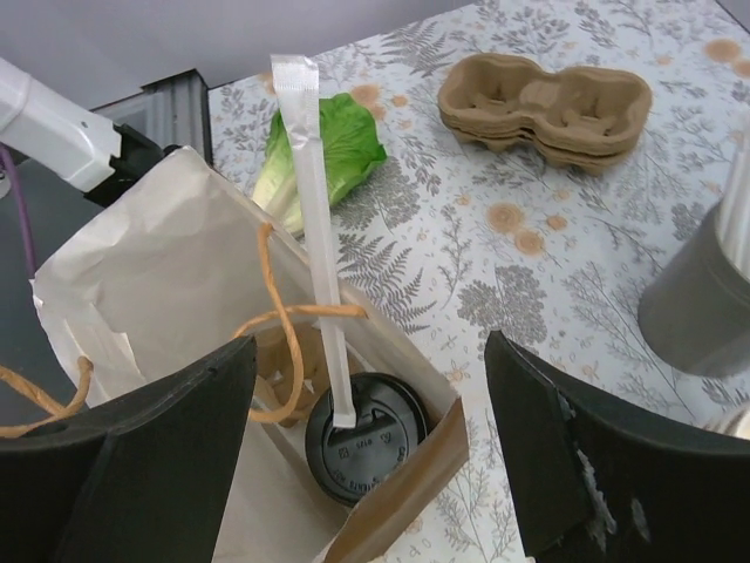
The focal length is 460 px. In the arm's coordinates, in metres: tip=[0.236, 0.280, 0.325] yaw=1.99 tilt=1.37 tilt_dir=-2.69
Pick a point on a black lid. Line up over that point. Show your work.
Black lid: at (349, 460)
Spot straight below the gripper: (421, 441)
Gap right in the image ~ -0.047 m
Gap up in the image ~ -0.011 m
Image right, in the arm's axes = (cos(yaw), sin(yaw)) = (cos(1.99), sin(1.99)) = (-0.407, 0.913)
Image up, in the arm's axes = (-sin(yaw), cos(yaw)) = (-0.913, -0.407)
Move = gap right * image right + gap up * image up = -0.047 * (-0.407, 0.913) + (-0.011) * (-0.913, -0.407) = (0.029, -0.038) m
Target = tip + move = (0.236, 0.280) + (0.029, -0.038) = (0.265, 0.242) m
Length of the move = sqrt(0.029**2 + (-0.038)**2) = 0.048 m
Lined up already (within 0.02 m)? 0.048 >= 0.02, so no
